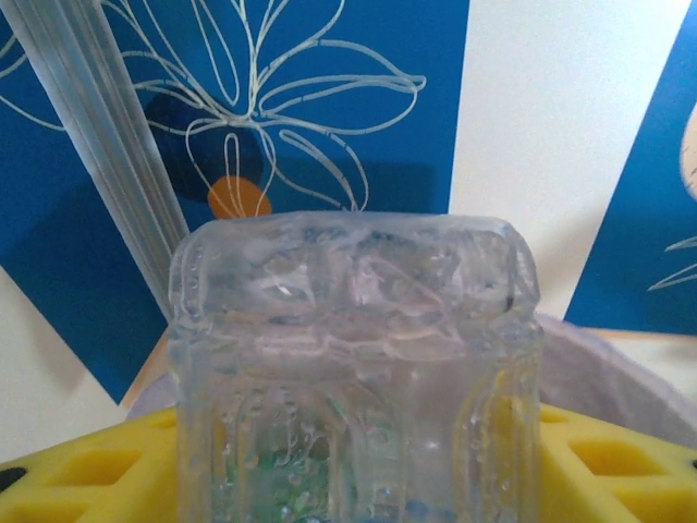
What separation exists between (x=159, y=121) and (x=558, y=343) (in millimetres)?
333

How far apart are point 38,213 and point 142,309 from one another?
0.149 meters

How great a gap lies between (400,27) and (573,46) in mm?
109

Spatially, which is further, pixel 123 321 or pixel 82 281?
pixel 123 321

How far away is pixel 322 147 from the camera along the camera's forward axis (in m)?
0.342

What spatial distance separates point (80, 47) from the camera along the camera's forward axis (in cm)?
29.3

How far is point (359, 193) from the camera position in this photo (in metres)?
0.366

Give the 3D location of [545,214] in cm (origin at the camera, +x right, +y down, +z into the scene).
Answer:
(16.0, -3.8, 34.9)

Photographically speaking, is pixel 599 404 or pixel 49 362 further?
pixel 49 362

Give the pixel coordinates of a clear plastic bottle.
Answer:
[354,327]

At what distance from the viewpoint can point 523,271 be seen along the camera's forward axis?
0.389 meters

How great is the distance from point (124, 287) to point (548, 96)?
0.382 metres

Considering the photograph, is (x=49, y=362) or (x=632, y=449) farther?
(x=49, y=362)

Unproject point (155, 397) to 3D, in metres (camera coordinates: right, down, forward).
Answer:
(-0.090, 0.063, 0.198)

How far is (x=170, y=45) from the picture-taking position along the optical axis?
12.07 inches

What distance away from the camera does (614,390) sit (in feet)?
0.665

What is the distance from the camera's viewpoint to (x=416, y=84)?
29.7 centimetres

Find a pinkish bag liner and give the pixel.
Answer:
(610, 365)

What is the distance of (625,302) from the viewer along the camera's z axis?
1.302 ft
